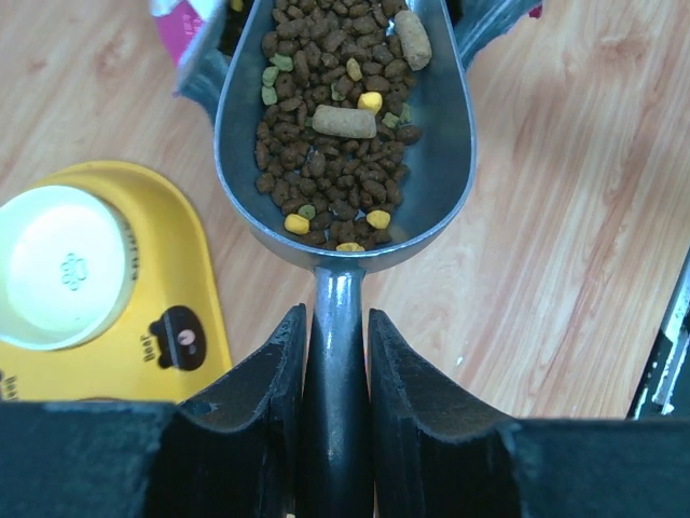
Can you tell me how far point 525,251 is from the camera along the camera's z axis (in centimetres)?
39.7

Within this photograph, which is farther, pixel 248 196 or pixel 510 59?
pixel 510 59

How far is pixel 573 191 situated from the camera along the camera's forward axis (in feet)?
1.328

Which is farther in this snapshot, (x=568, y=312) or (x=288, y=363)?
(x=568, y=312)

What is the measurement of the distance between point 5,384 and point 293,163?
33.4 cm

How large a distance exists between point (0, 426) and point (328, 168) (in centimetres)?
14.4

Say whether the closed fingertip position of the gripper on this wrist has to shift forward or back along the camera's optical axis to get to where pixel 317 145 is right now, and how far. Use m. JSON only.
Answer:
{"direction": "forward", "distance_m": 0.022}

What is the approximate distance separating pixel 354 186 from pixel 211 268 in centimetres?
26.8

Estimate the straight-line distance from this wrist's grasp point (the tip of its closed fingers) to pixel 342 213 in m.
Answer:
0.039

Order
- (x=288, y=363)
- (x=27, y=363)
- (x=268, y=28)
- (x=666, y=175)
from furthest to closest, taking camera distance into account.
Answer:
(x=666, y=175)
(x=27, y=363)
(x=268, y=28)
(x=288, y=363)

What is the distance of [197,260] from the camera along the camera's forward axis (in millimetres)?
399

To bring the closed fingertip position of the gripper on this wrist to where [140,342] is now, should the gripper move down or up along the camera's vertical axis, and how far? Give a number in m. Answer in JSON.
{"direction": "down", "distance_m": 0.045}

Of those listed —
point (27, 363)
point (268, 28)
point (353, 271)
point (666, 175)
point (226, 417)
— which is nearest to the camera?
point (226, 417)

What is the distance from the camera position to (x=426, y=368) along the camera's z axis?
3.77 inches

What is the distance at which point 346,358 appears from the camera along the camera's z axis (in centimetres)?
12.1

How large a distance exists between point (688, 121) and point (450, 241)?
240 millimetres

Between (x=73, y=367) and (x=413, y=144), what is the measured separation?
32.1cm

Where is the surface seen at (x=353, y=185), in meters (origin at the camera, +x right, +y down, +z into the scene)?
(0.003, -0.026, 0.168)

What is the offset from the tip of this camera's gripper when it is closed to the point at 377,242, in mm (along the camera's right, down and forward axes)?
(13, -25, 11)

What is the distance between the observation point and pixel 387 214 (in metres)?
0.165

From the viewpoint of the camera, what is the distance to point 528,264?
1.296ft

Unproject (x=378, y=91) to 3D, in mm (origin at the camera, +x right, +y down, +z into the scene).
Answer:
(12, -62, 172)

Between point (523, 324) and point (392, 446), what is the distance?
0.334m

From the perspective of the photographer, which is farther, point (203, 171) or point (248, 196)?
point (203, 171)

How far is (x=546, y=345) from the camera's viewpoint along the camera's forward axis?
38.3 centimetres

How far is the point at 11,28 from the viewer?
18.11 inches

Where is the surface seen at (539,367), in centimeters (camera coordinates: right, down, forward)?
(15.9, 8.9, 38.0)
